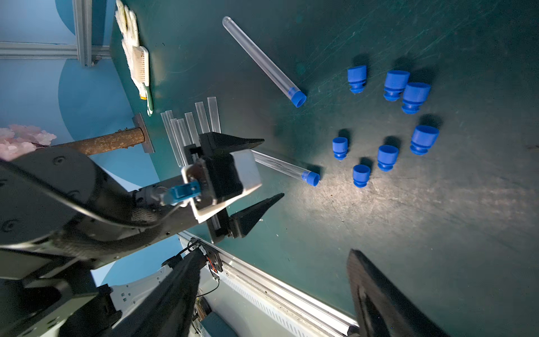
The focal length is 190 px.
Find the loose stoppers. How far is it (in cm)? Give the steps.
Location: (387, 157)
Endpoints: (384, 171), (389, 145)
Span in pixels = √((389 - 384)² + (171 - 145)²) = 26 px
Actual span ≈ 2.3 cm
Distance from the camera = focal length · actual span / span in pixels = 190 · 2.3 / 26 = 16.8 cm
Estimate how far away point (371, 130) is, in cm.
18.3
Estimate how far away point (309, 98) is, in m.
0.217
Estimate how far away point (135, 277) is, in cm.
78.2
